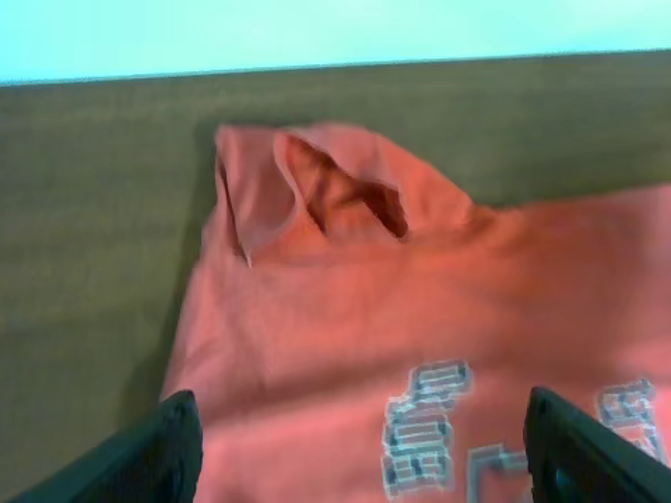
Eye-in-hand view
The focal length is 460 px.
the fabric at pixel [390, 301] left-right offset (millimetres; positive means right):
+17
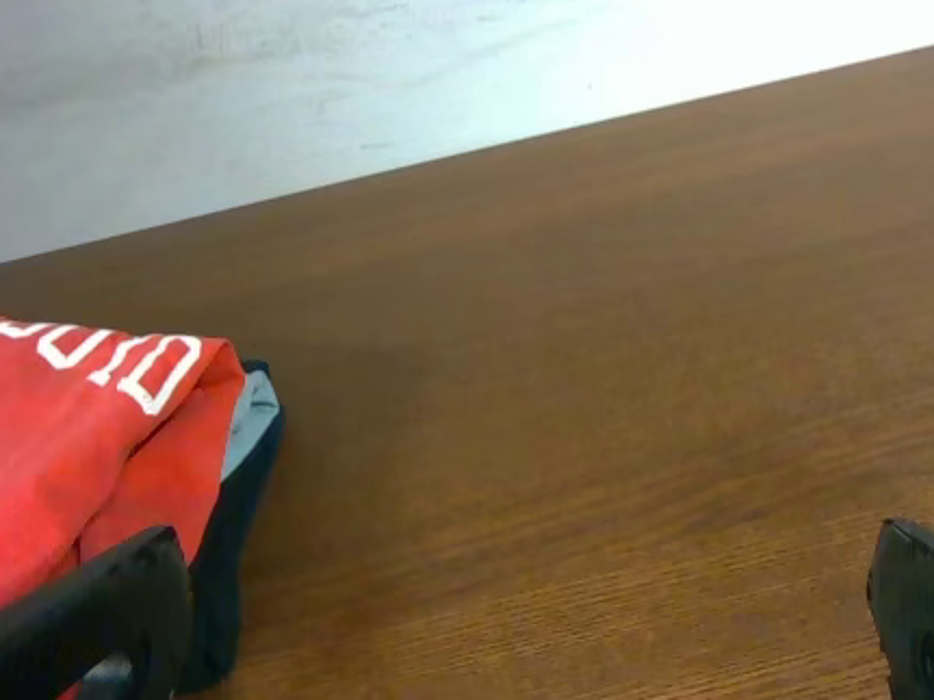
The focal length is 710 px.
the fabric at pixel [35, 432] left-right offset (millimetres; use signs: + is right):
-155
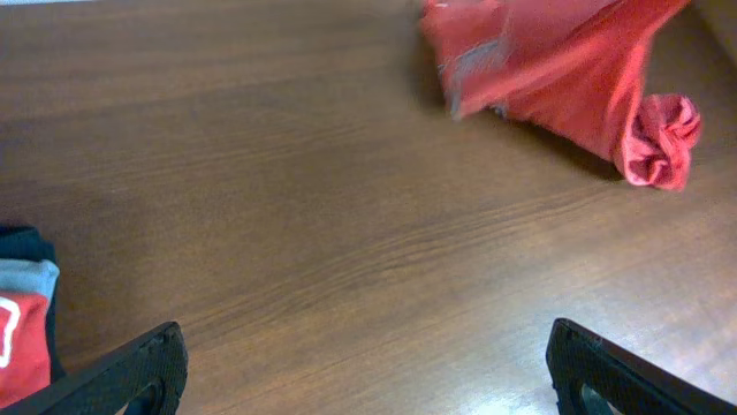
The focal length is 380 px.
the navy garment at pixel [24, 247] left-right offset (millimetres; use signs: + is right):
-292
